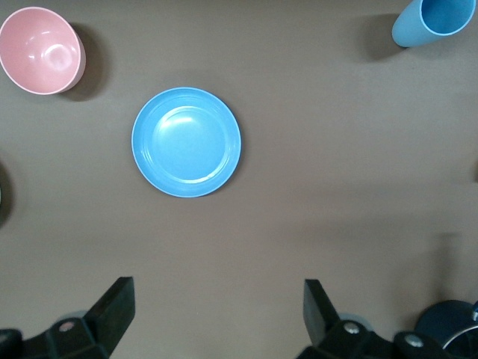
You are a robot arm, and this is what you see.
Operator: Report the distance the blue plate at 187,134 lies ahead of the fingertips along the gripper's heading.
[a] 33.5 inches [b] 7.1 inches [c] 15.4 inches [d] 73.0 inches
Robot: c
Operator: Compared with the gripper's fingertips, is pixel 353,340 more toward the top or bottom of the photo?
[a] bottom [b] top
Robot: a
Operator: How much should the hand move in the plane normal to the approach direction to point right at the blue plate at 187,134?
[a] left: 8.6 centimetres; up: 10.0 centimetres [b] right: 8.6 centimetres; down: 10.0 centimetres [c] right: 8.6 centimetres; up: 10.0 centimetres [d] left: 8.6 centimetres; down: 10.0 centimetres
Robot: a
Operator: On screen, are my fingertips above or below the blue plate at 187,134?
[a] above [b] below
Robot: b
